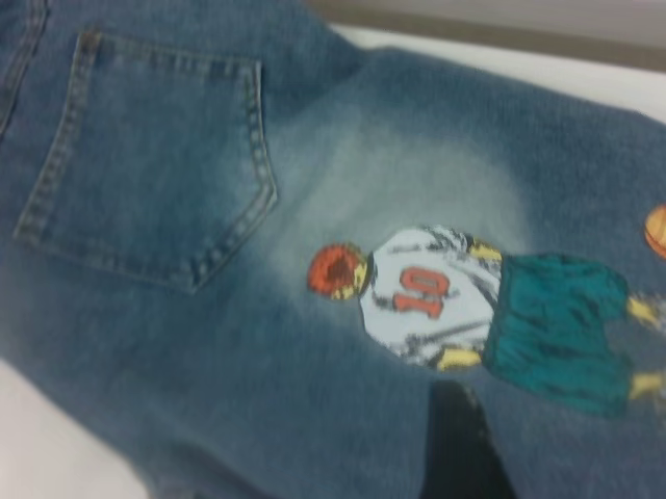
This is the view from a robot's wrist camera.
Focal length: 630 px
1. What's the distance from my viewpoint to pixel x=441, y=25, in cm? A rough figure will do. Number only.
36
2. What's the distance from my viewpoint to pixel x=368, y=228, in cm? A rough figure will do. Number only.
28
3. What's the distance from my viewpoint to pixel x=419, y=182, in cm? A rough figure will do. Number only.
28
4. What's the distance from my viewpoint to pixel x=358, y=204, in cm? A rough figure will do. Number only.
29
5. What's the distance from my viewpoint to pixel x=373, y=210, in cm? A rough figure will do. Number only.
28
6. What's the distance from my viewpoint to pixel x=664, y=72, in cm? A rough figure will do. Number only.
32
